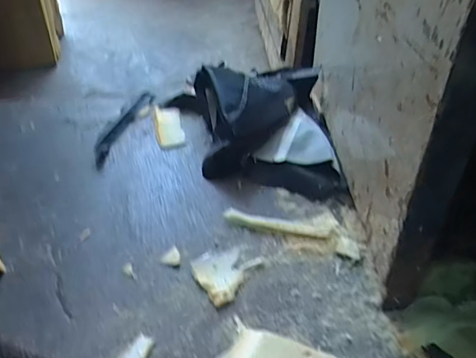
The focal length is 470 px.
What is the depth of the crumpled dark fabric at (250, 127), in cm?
96.0
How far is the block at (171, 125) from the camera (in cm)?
103.5
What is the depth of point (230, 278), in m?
0.75
